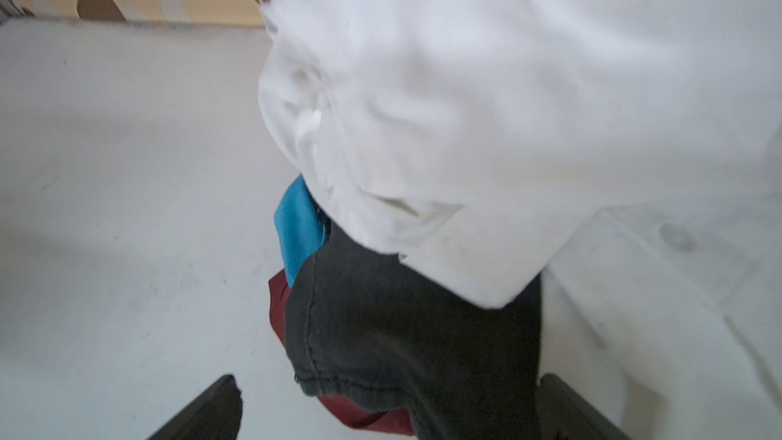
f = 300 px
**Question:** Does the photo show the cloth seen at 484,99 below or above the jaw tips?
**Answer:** Above

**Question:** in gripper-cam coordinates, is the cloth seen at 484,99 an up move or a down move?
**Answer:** up

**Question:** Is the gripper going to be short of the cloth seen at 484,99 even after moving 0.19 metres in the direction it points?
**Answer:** No

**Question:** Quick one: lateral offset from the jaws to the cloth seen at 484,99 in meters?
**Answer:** 0.047 right

